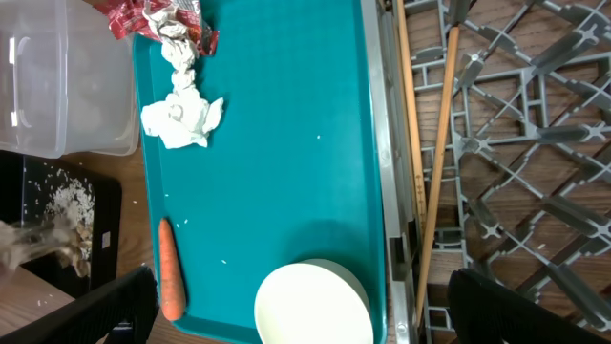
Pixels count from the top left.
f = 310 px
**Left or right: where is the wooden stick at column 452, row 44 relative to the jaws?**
Right.

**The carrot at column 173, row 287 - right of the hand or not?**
Nope.

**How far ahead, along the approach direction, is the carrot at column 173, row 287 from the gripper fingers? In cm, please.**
22.5cm.

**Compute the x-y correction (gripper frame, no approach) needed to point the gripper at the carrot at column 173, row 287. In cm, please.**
Left: 16.8cm and down: 22.9cm.

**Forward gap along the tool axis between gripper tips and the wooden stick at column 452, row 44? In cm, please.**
19.5cm.

